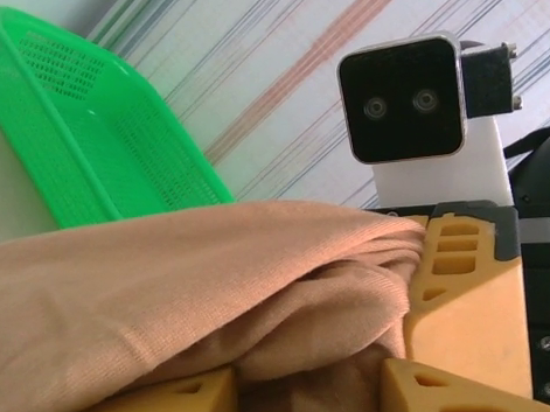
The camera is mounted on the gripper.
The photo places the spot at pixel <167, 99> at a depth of 75cm.
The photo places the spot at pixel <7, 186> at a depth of 50cm.
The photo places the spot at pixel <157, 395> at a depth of 8cm.
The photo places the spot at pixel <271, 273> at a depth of 8cm.
